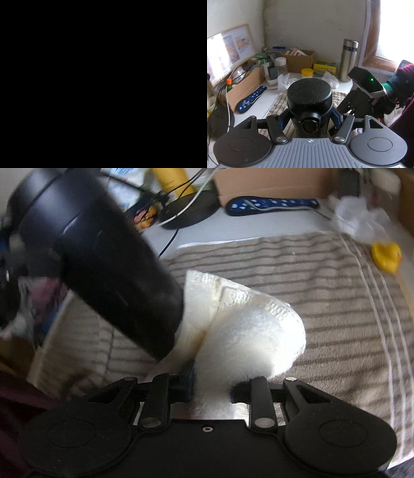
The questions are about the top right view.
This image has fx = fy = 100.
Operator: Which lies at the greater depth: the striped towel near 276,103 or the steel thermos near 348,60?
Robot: The steel thermos.
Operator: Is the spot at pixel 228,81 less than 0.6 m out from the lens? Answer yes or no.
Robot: Yes.
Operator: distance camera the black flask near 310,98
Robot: Around 0.091 m.
